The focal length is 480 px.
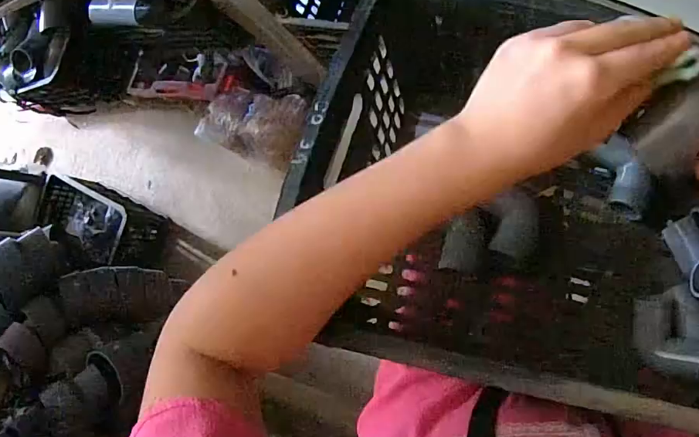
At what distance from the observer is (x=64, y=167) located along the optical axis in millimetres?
1617

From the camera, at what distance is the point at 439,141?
27.2cm

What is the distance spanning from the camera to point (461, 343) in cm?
44.3

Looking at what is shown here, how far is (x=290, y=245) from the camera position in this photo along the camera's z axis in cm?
26.6

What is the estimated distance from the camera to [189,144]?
137.4 centimetres

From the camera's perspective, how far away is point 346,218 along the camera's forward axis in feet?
0.88

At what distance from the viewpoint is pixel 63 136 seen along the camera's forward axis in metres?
1.61
